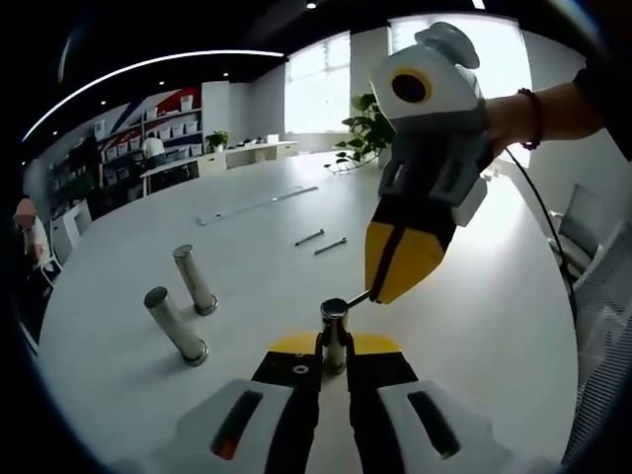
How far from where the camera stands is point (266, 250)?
0.263 metres

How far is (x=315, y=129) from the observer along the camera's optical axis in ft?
10.957

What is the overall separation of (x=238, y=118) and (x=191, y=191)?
201.56 inches

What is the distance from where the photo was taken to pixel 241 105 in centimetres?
419.8

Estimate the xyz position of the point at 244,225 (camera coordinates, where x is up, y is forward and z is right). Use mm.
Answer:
(25, 328, -141)

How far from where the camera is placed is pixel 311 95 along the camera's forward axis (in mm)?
3088

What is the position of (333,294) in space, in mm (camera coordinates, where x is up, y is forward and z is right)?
(-51, 195, 4)

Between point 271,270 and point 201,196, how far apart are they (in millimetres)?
436

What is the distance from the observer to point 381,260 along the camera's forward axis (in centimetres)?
12.2

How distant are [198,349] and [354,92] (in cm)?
320.0

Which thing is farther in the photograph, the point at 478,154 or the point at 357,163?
the point at 357,163

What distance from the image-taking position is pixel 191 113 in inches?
133.61

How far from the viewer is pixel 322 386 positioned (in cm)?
11.4

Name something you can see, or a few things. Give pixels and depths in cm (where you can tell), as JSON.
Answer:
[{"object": "thin cotter pin", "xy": [357, 297]}, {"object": "short upright metal pin", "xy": [335, 331], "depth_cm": 10.2}]

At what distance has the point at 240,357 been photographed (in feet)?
0.423

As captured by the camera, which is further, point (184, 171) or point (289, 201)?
point (184, 171)

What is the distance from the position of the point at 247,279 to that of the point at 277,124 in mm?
4632

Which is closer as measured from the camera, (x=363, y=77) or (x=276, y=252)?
(x=276, y=252)
